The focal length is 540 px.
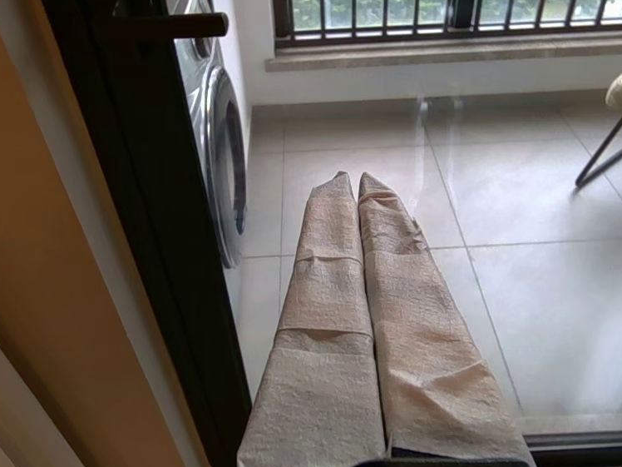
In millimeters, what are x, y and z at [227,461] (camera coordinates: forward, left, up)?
(976, 151, -411)

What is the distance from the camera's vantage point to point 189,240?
655mm

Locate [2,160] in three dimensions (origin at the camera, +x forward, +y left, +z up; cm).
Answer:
(46.8, 26.8, 6.3)

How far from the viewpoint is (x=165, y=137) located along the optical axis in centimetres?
56.9

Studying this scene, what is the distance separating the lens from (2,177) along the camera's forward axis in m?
0.48

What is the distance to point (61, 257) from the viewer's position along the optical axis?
1.763 feet

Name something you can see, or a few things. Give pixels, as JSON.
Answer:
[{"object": "tiled balcony floor", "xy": [565, 285]}]

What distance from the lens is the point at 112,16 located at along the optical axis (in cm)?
46.2

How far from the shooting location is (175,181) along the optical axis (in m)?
0.60

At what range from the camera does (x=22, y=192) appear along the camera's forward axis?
489 mm

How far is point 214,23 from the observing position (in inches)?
18.65
